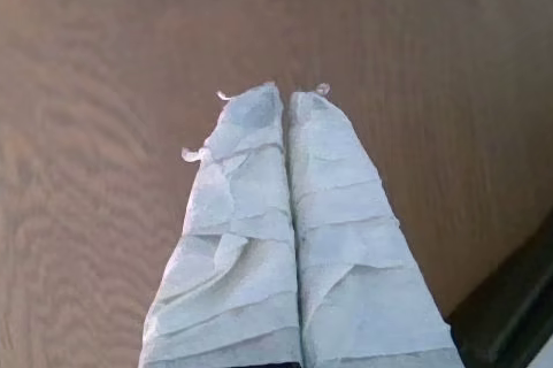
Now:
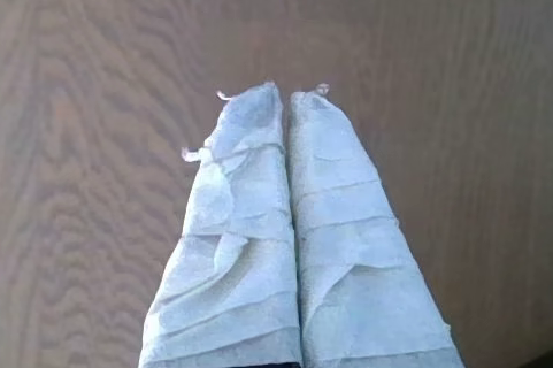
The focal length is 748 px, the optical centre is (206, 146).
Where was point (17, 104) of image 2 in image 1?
out of view
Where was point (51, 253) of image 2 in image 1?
[36, 277]
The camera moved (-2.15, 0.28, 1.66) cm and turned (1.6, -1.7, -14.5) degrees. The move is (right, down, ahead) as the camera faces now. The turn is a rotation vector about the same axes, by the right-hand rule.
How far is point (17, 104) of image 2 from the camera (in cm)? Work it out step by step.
In image 1: out of view, so can't triangulate
Estimated depth ≈ 59.6 cm
